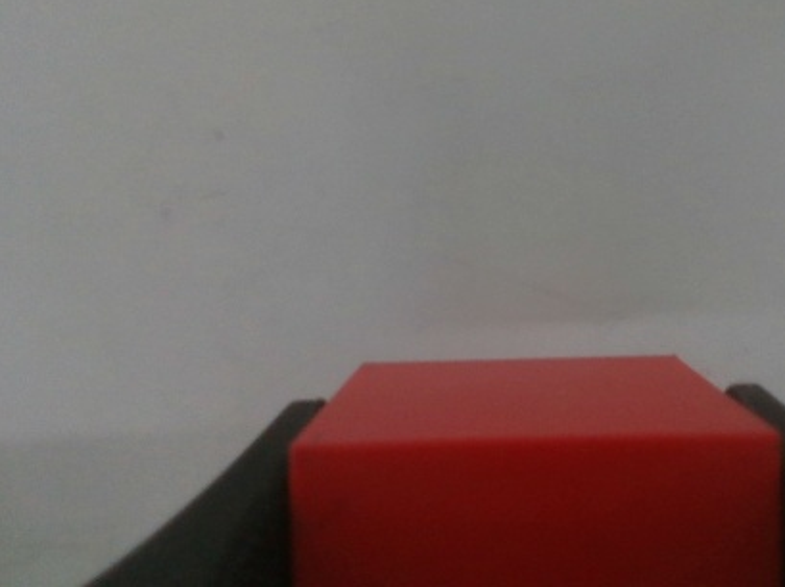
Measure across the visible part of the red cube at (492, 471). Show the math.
True size ~ 5.4 cm
Opposite edges: (290, 471), (778, 471)
Apparent size = 778 - 290 = 488 px
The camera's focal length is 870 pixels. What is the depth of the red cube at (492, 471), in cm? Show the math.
Depth = focal length * true size / apparent size = 870 * 5.4 / 488 = 9.6 cm
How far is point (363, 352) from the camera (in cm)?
18.8
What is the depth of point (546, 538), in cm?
10.3
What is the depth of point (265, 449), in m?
0.103
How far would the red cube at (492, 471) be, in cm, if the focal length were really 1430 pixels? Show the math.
Depth = focal length * true size / apparent size = 1430 * 5.4 / 488 = 15.8 cm
